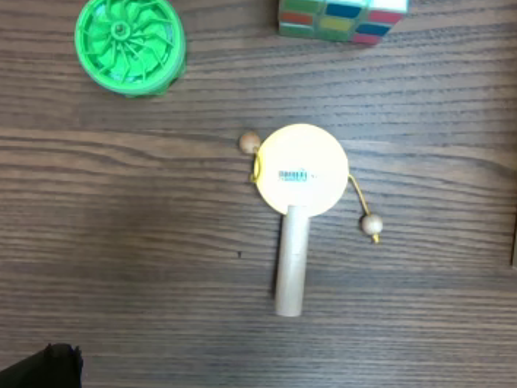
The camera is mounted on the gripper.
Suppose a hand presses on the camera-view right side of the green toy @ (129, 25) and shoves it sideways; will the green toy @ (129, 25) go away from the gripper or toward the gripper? away from the gripper
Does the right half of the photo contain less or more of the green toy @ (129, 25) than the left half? less
